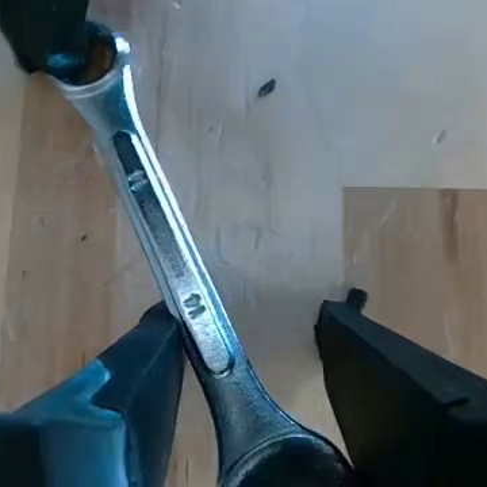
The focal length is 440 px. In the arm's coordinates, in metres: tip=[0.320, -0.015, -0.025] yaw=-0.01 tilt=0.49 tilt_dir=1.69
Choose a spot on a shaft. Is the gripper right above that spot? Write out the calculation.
Shaft: at (177, 271)
Going straight down, the gripper lands at: (254, 318)
Error right in the picture ≈ -0.016 m
Error up in the picture ≈ 0.010 m
Picture right, in the arm's axes = (cos(yaw), sin(yaw)) = (cos(-0.01), sin(-0.01)) = (1.000, -0.010)
Picture up, in the arm's axes = (-sin(yaw), cos(yaw)) = (0.010, 1.000)
Move = error right × picture right + error up × picture up = -0.016 × (1.000, -0.010) + 0.010 × (0.010, 1.000) = (-0.016, 0.010) m
Target = tip + move = (0.320, -0.015) + (-0.016, 0.010) = (0.304, -0.005) m
Distance to move = √((-0.016)² + 0.010²) = 0.019 m
Lined up (within 0.02 m)? 0.019 < 0.02, so yes
